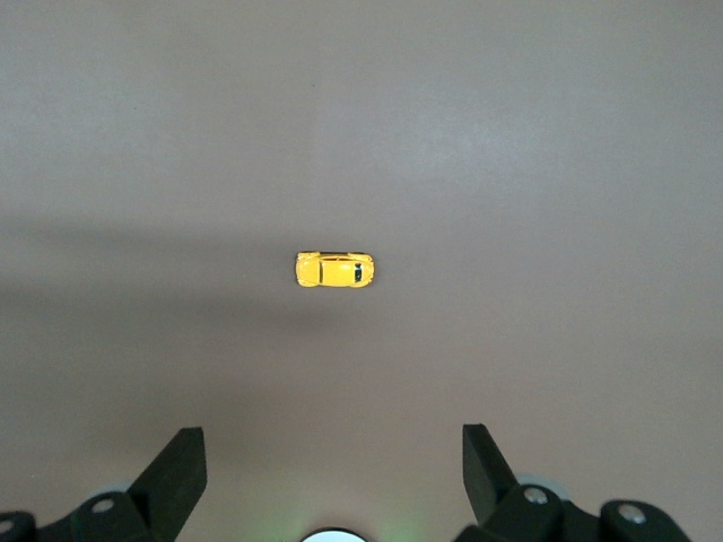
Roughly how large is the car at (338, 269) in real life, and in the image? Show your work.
Actual size: about 10.3 cm
Edges: (296, 268), (373, 270)
Size in the image = sqrt((373 - 296)^2 + (270 - 268)^2) = 77 px
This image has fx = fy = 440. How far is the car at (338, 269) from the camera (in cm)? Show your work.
Distance from the camera = focal length * actual size / size in the image = 440 * 10.3 / 77 = 58.9 cm
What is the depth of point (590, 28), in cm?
53.7
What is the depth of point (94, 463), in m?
0.69
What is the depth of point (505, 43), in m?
0.55
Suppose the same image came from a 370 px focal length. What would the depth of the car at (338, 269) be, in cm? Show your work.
Distance from the camera = focal length * actual size / size in the image = 370 * 10.3 / 77 = 49.5 cm
